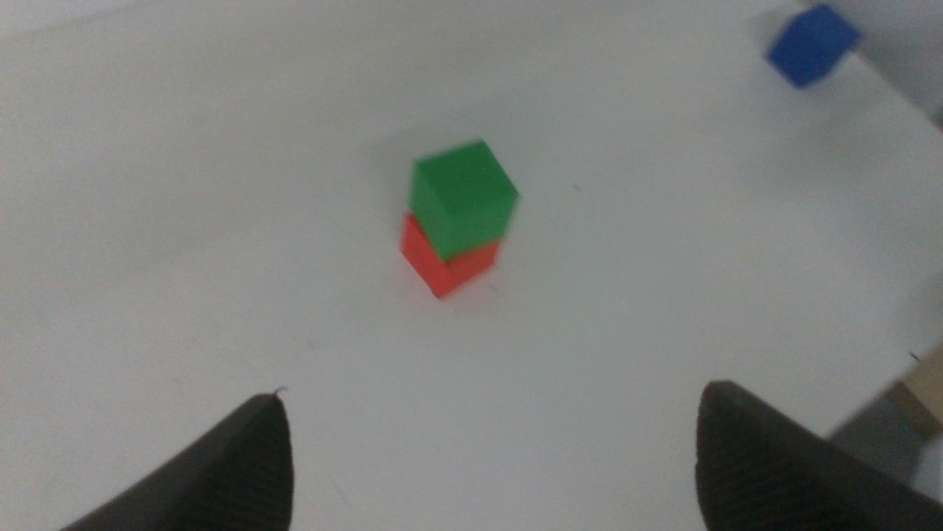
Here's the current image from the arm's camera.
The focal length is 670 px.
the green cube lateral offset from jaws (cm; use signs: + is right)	-0.8
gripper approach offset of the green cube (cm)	28.8
